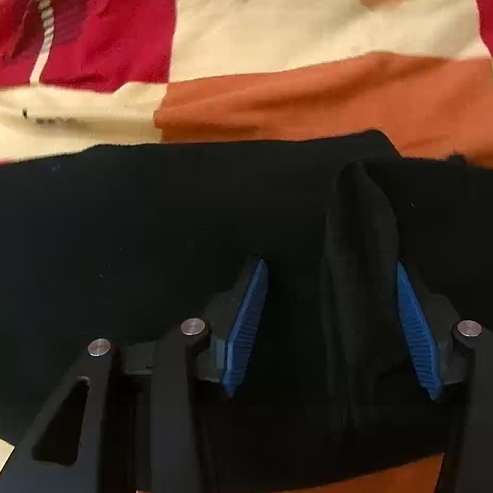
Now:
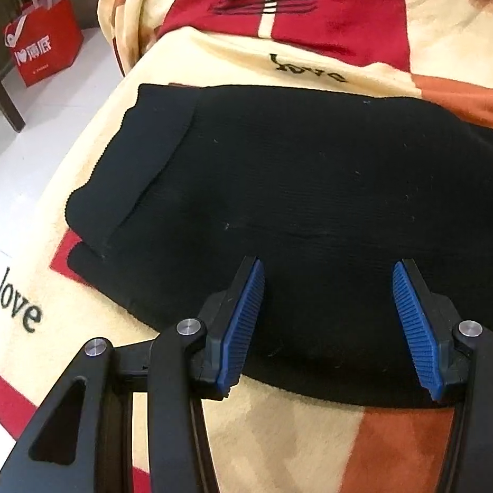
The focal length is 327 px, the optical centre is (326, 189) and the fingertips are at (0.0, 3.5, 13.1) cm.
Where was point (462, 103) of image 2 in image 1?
[210, 111]
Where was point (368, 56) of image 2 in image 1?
[122, 77]
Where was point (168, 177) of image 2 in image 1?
out of view
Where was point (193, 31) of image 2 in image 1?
out of view
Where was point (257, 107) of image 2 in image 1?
out of view
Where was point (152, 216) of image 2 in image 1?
out of view
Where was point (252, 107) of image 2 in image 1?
out of view
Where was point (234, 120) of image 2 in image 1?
out of view
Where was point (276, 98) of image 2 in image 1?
out of view
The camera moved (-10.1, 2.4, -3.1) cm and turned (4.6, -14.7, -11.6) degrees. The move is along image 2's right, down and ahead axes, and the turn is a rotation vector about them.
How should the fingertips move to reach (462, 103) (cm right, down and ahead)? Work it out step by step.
In image 1: (210, 111)
Lens distortion: too large to triangulate
Depth ≈ 20.4 cm
Right of the camera ≈ 9.2 cm
Down from the camera ≈ -5.8 cm
From the fingertips = (right, down, depth) - fingertips = (9.2, -5.8, 20.4) - (0.0, 3.5, 13.1) = (9.2, -9.3, 7.3) cm
If I closed now, would that point be between the fingertips? no
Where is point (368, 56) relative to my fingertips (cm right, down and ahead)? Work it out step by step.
In image 1: (122, 77)
Lens distortion: too large to triangulate
Depth ≈ 23.8 cm
Right of the camera ≈ 3.2 cm
Down from the camera ≈ -10.3 cm
From the fingertips = (right, down, depth) - fingertips = (3.2, -10.3, 23.8) - (0.0, 3.5, 13.1) = (3.2, -13.8, 10.7) cm
If I closed now, would that point be between the fingertips? no
